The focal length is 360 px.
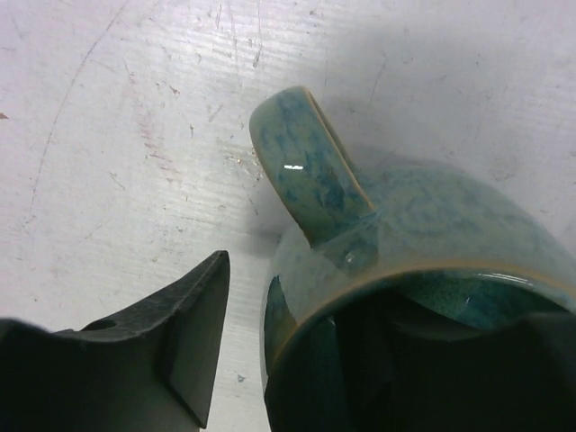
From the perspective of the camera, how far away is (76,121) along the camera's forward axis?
0.526 feet

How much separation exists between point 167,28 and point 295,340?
0.426 feet

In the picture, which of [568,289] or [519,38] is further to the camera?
[519,38]

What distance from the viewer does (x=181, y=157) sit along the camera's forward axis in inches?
6.33

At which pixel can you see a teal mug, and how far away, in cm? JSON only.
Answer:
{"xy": [405, 225], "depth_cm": 8.8}

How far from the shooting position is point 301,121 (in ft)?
0.287

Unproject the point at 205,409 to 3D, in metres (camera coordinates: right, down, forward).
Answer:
(-0.024, 0.059, 0.106)

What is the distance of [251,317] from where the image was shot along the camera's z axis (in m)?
0.188

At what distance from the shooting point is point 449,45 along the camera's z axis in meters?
0.134

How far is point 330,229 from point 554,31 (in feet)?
0.386

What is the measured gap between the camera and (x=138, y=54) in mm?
147

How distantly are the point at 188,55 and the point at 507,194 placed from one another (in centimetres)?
14.7

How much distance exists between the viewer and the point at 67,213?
17.8cm

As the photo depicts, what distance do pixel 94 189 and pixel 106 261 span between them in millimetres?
39

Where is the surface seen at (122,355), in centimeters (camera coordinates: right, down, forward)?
(-2.4, 2.1, 5.1)

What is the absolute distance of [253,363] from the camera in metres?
0.199

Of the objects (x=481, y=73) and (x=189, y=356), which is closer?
(x=189, y=356)
